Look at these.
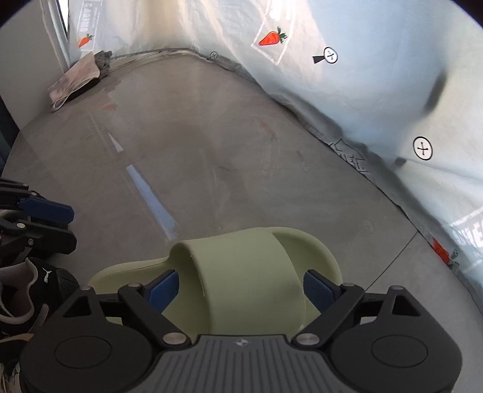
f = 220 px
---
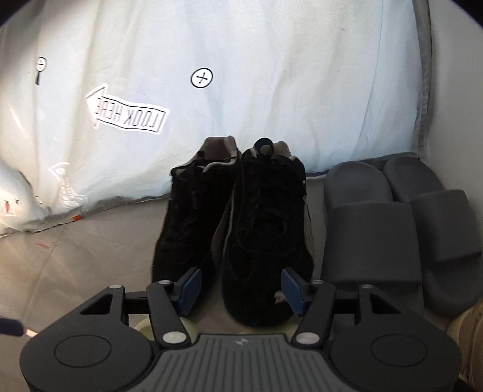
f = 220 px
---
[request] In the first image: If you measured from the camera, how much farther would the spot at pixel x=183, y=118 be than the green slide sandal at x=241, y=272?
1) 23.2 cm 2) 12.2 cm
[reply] 1) 23.2 cm
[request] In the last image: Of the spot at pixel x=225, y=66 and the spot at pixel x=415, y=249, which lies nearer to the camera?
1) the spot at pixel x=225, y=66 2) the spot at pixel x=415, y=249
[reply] 2) the spot at pixel x=415, y=249
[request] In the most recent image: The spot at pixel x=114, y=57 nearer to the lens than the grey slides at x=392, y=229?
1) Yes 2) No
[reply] 2) No
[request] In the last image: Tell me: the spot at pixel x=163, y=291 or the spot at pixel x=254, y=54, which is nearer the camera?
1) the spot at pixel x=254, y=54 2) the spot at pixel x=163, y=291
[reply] 2) the spot at pixel x=163, y=291
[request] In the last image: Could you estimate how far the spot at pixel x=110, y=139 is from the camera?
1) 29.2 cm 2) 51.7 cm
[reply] 1) 29.2 cm
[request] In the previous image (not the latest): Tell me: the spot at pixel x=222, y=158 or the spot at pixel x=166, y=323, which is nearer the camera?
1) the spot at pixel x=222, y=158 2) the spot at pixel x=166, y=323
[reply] 2) the spot at pixel x=166, y=323
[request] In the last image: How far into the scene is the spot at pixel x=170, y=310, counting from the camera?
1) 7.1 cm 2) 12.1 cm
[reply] 1) 7.1 cm
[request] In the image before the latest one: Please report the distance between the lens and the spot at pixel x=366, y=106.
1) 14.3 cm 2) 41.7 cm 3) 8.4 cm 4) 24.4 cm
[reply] 4) 24.4 cm
